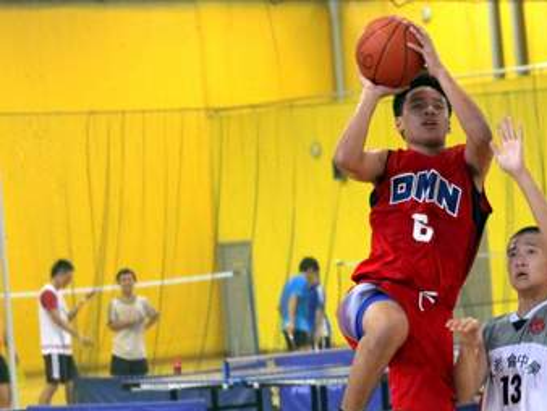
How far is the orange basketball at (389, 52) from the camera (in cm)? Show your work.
Edge pixels: (389, 15), (389, 88)
Actual size ≈ 30.6 cm
Size in the image = 88 - 15 = 73 px
Focal length ≈ 1900 px
Distance = focal length * actual size / size in the image = 1900 * 30.6 / 73 = 796.4 cm
